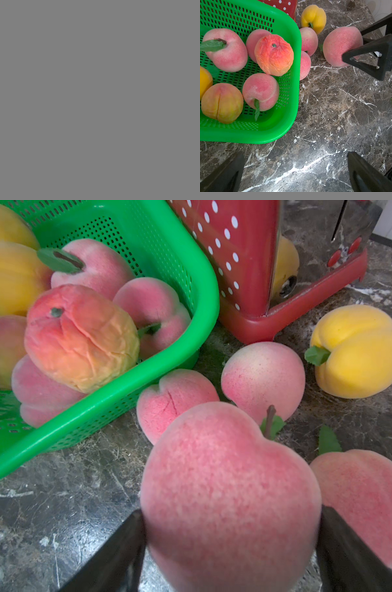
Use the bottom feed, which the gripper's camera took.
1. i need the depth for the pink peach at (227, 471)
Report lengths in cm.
Approx. 7.5cm
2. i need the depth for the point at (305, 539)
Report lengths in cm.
Approx. 7.1cm
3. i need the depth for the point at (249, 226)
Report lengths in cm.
Approx. 13.7cm
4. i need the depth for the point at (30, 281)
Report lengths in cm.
Approx. 26.2cm
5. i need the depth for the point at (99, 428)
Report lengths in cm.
Approx. 26.4cm
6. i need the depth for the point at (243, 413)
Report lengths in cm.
Approx. 9.2cm
